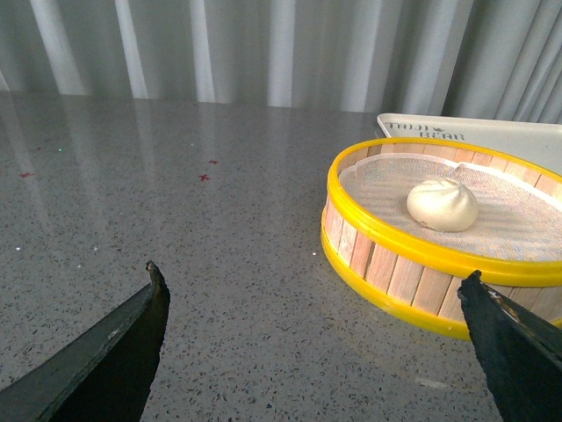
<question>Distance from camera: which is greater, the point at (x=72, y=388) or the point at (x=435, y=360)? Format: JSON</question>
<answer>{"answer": "point at (x=435, y=360)"}</answer>
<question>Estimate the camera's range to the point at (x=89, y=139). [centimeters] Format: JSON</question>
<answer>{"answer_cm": 52.1}</answer>
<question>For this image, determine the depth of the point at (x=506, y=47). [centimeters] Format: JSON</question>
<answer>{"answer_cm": 62.1}</answer>
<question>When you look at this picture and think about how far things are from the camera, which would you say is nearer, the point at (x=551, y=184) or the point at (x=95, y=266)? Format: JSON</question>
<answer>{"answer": "point at (x=95, y=266)"}</answer>
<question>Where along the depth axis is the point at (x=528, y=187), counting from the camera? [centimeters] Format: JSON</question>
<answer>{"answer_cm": 34.5}</answer>
